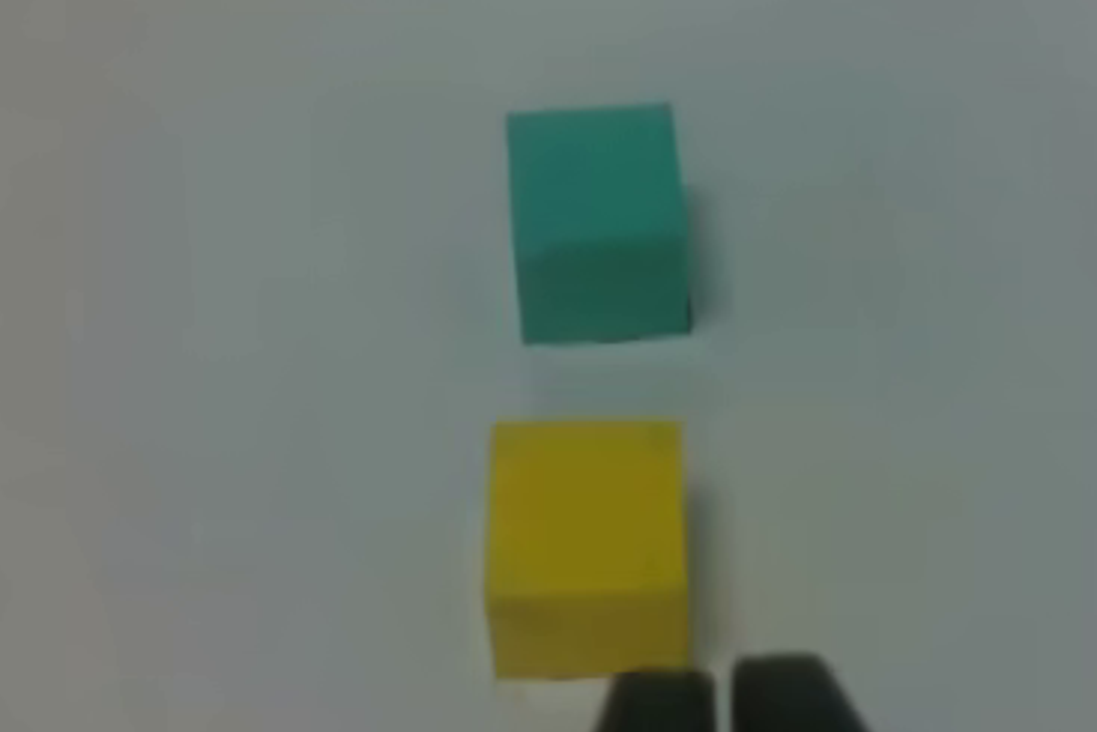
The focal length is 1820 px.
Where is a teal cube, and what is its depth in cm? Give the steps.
Position in the image: (596, 219)
Edge pixels: (592, 109), (609, 342)
Size in the image = √((609 − 592)² + (342 − 109)²) = 234 px
Real size ≈ 5.6 cm
Depth = focal length × real size ÷ size in the image = 1820 × 5.6 ÷ 234 = 43.6 cm
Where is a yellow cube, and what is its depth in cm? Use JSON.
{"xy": [587, 542], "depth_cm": 36.3}
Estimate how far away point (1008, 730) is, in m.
0.38
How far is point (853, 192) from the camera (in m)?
0.47
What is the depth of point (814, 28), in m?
0.51
